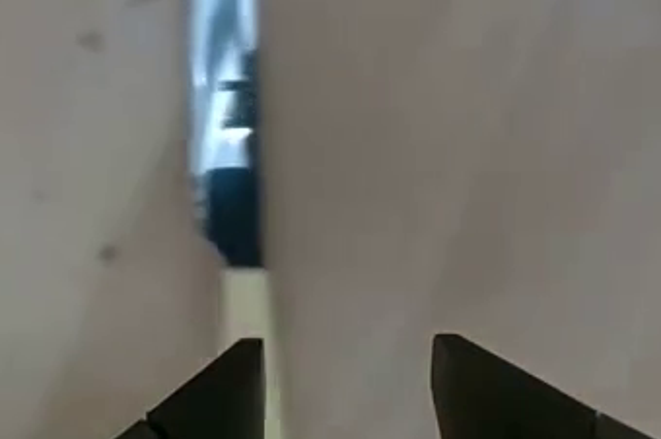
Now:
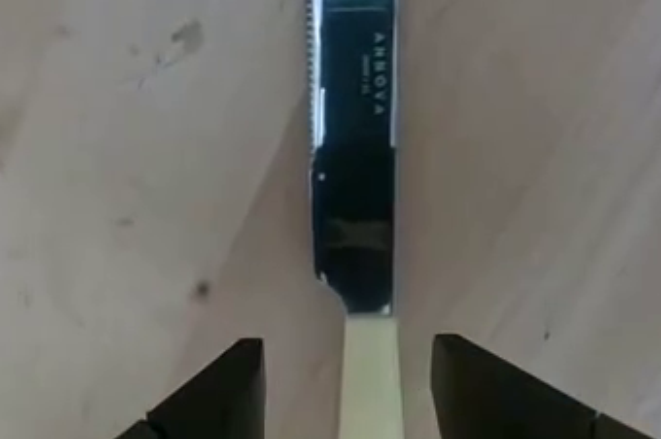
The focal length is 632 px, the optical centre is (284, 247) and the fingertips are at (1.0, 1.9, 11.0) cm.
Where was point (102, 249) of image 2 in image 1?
[18, 221]
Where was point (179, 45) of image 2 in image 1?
[86, 49]
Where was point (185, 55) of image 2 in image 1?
[90, 57]
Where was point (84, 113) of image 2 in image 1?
[6, 104]
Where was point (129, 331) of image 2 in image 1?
[42, 290]
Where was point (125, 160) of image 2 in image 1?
[39, 144]
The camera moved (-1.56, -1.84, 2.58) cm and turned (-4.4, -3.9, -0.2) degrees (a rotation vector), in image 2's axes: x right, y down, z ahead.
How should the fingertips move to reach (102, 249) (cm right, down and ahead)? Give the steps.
Same point in image 1: (18, 221)
Lens distortion: small
Without the rotation = (18, 221) rotated by (4.4, 3.9, 0.2) degrees = (66, 173)
Shift in y = 173 - 249 = -76 px
Pixels from centre = 173 - 247 = -74 px
Depth = (focal length * move down - pixels from centre * move ahead) / shift = (632 * (-1.84) - (-74) * 2.58) / (-76) = (-1162.88 - (-190.92)) / (-76) = -971.96 / (-76) = 12.8 cm
Right of the camera = (x - centre x) * depth / focal length = (102 - 284) * 12.8 / 632 = -3.7 cm
Down from the camera = (y - centre y) * depth / focal length = (249 - 247) * 12.8 / 632 = 0.0 cm
Offset = (right, down, depth) - fingertips = (-3.7, 0.0, 12.8) - (1.0, 1.9, 11.0) = (-4.7, -1.9, 1.8) cm
Would the fingertips close on that exact spot? no
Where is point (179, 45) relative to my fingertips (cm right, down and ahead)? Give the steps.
Same point in image 1: (86, 49)
Lens distortion: small
Without the rotation = (86, 49) rotated by (4.4, 3.9, 0.2) degrees = (128, -2)
Shift in x = 128 - 179 = -51 px
Pixels from centre = 128 - 284 = -156 px
Depth = (focal length * move right - pixels from centre * move ahead) / shift = (632 * (-1.56) - (-156) * 2.58) / (-51) = (-985.92 - (-402.48)) / (-51) = -583.44 / (-51) = 11.4 cm
Right of the camera = (x - centre x) * depth / focal length = (179 - 284) * 11.4 / 632 = -1.9 cm
Down from the camera = (y - centre y) * depth / focal length = (45 - 247) * 11.4 / 632 = -3.6 cm
Offset = (right, down, depth) - fingertips = (-1.9, -3.6, 11.4) - (1.0, 1.9, 11.0) = (-2.9, -5.5, 0.4) cm
Would the fingertips close on that exact spot? no
